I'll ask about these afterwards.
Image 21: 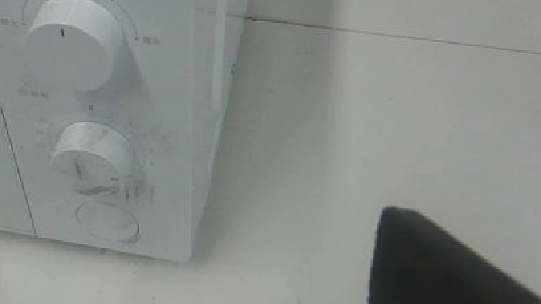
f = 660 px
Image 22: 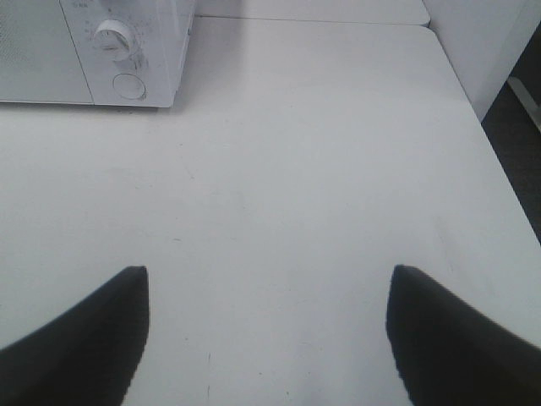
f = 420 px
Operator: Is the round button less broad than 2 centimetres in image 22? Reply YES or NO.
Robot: NO.
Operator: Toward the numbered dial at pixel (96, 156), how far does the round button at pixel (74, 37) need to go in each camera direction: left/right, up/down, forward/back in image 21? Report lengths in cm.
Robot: 0.2 centimetres right, 5.1 centimetres down and 4.9 centimetres forward.
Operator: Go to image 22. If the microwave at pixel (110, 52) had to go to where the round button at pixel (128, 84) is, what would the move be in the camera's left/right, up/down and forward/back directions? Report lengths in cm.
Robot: 0.2 centimetres right, 2.1 centimetres down and 5.0 centimetres forward.
